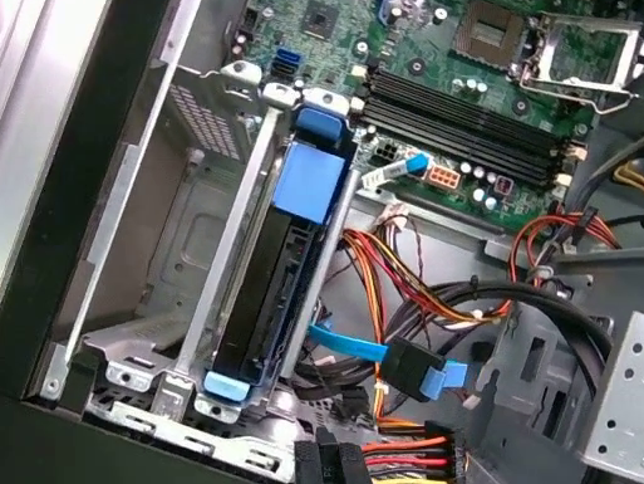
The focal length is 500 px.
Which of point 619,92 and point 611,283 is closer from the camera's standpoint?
point 611,283

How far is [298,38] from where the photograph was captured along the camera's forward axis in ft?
1.114

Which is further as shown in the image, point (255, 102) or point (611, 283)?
point (611, 283)

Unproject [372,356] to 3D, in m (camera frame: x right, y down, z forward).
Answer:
(0.023, 0.053, 0.231)

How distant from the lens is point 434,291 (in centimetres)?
29.9

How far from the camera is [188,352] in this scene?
0.187m

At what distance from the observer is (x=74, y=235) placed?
16.7 centimetres

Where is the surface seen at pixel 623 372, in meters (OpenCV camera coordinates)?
(0.114, 0.050, 0.190)

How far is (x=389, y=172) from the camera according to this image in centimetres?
28.9

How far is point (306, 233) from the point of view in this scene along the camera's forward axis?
0.636ft

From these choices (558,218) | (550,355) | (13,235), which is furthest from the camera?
(13,235)

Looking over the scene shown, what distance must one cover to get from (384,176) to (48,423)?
0.207 m

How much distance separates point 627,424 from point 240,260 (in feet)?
0.526

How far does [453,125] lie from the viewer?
1.117ft

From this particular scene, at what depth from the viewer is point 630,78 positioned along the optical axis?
32.6cm

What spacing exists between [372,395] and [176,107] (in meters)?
0.185

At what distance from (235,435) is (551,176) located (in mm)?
262

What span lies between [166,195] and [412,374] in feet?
0.728

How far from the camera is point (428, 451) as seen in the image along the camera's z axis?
169 mm

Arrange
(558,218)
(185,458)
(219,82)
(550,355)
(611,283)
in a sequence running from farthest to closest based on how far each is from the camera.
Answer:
(558,218) → (550,355) → (611,283) → (219,82) → (185,458)

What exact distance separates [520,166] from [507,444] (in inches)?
7.03

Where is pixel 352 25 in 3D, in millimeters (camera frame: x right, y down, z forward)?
(20, -145, 343)

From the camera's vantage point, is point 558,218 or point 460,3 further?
point 460,3
